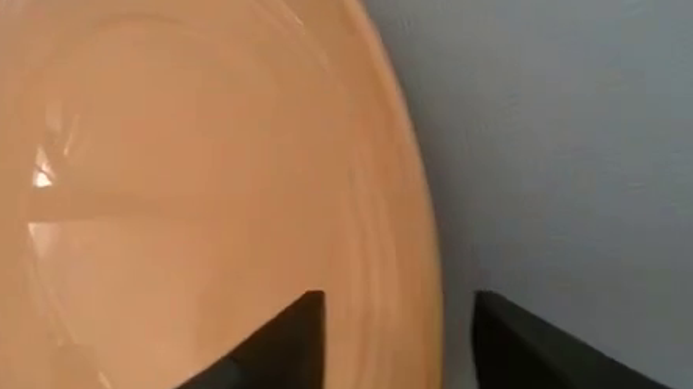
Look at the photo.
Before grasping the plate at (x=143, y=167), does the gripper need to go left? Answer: Yes.
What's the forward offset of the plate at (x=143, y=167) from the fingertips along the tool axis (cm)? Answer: Roughly 6.5 cm.
